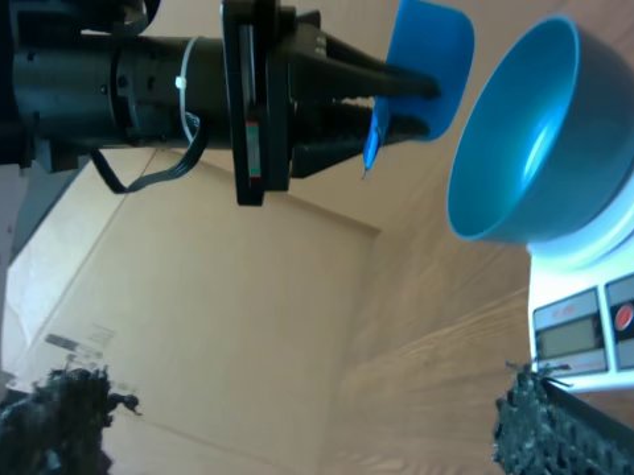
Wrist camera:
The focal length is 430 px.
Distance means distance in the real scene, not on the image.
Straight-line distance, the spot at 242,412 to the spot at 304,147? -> 33.7 in
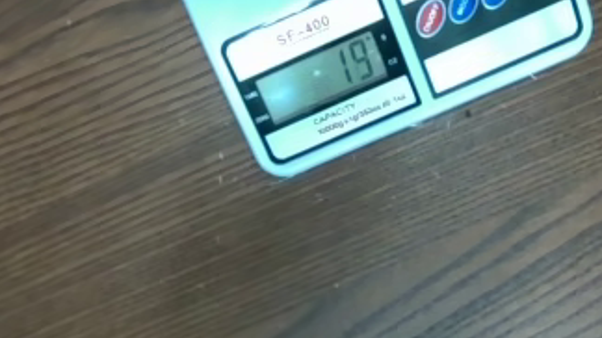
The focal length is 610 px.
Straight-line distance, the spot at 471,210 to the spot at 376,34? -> 3.6 in
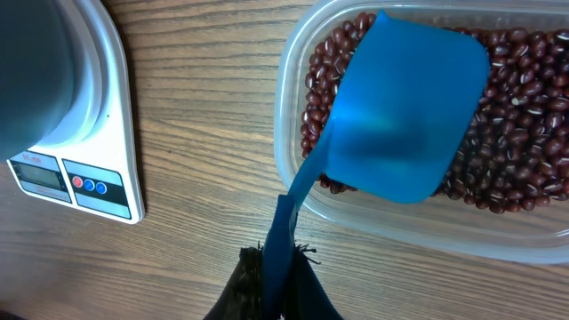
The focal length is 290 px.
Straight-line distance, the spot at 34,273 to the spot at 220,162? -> 13.8 in
